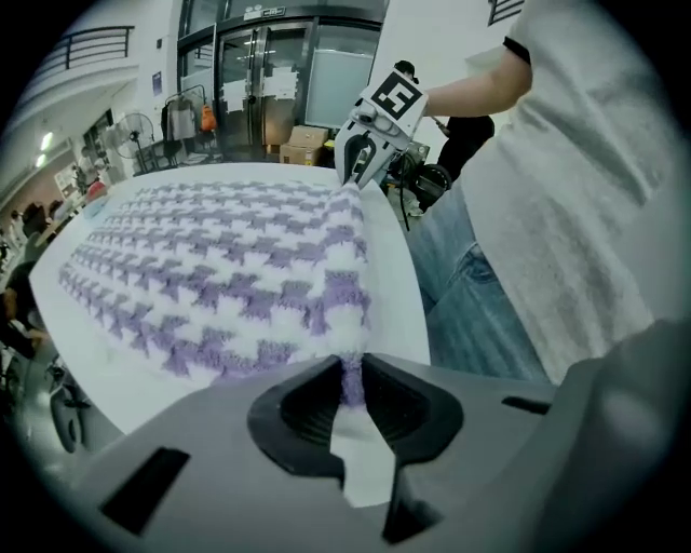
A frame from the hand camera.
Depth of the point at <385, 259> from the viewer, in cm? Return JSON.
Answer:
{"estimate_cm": 19.2}
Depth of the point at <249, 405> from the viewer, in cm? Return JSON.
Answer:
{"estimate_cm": 4.8}
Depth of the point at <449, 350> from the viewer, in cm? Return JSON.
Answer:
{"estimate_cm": 16.9}
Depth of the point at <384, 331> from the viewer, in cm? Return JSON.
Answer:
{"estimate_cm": 13.4}
